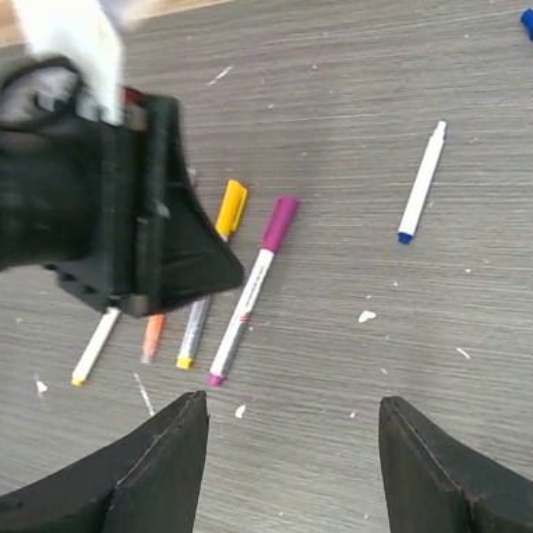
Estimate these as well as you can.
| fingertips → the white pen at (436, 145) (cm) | 26.0 |
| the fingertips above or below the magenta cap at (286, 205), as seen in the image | below |
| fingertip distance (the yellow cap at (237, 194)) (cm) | 28.1 |
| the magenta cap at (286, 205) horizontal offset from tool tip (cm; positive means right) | -0.7 |
